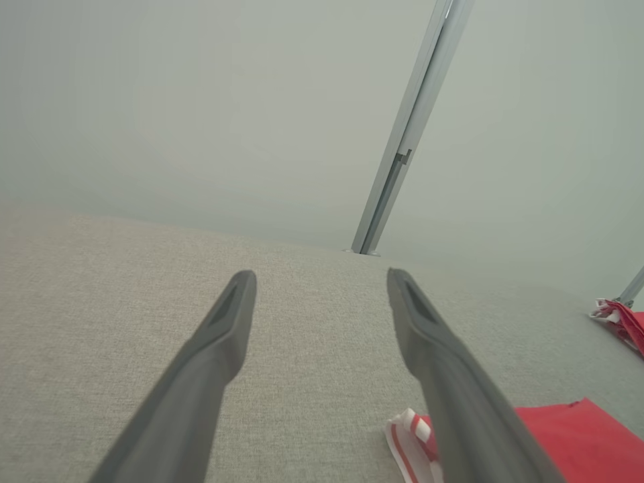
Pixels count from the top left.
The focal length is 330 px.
What's the as-the-crow-flies distance from the surface at (396, 41) to the surface at (144, 41)?
(a) 124 mm
(b) 448 mm
(c) 853 mm
(d) 235 mm
=> b
For this image, determine the depth of the surface at (144, 41).
(a) 794 mm
(b) 550 mm
(c) 1146 mm
(d) 381 mm
=> b
What's the distance to the surface at (396, 41) from the camera position?
(a) 628 mm
(b) 293 mm
=> a
Depth comparison between the surface at (552, 36) and the surface at (521, 300): which is farther?
(a) the surface at (552, 36)
(b) the surface at (521, 300)
=> a
